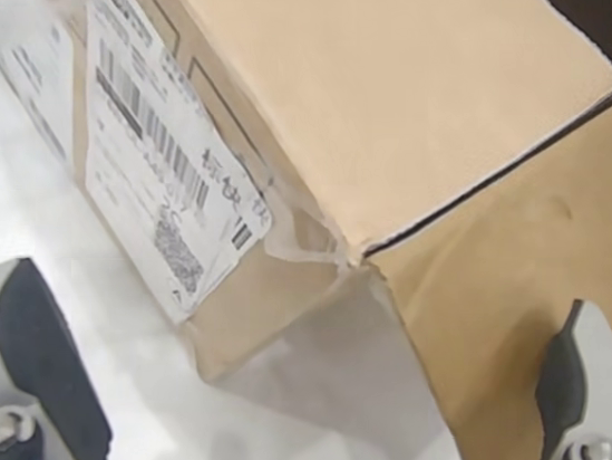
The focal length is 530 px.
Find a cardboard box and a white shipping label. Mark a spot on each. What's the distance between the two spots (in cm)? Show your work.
Cardboard box: pixel (501, 73), depth ≈ 13.7 cm
White shipping label: pixel (183, 208), depth ≈ 15.7 cm
Difference across the image ≈ 9.2 cm
Depth difference = 15.7 − 13.7 = 2.0 cm
Distance = √(difference across the image² + depth difference²) = √(9.2² + 2.0²) = 9.4 cm
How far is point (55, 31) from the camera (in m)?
0.171
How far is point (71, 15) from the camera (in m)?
0.153
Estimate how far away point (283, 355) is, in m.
0.260
